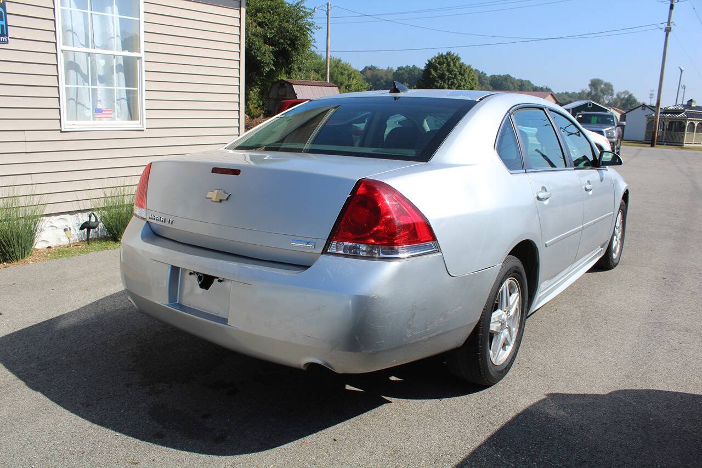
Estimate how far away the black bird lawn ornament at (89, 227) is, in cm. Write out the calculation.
Endpoints: (92, 211), (89, 245)
True size ≈ 36.7 cm
Size in the image = √((92 - 89)² + (245 - 211)²) = 34 px
Focal length ≈ 590 px
Distance from the camera = focal length × true size / size in the image = 590 × 36.7 / 34 = 636.9 cm
